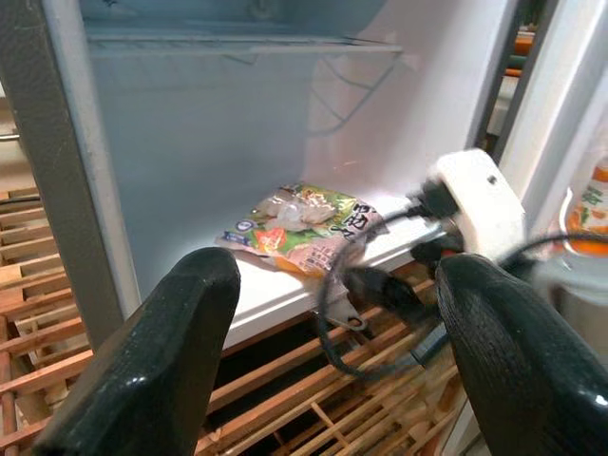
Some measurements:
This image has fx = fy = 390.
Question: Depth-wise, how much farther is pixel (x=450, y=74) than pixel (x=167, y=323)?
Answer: The depth of pixel (x=450, y=74) exceeds that of pixel (x=167, y=323) by 13.7 inches.

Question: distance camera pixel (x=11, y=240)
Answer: The camera is separated from pixel (x=11, y=240) by 17.9 inches.

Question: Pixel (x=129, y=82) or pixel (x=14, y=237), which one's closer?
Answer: Between pixel (x=14, y=237) and pixel (x=129, y=82), the one closer to the camera is pixel (x=129, y=82).

